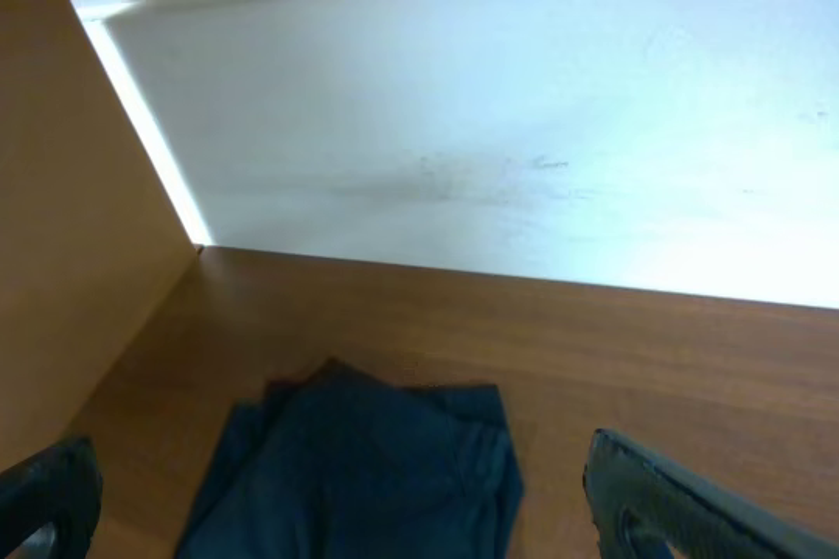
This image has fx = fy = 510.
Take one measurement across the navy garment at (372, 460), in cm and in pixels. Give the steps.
Actual size ≈ 30.9 cm
Edge pixels: (213, 460), (515, 460)
Apparent size = 515 − 213 = 302 px
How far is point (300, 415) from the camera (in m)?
0.514
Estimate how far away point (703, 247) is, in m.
0.546
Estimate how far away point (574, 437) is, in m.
0.497
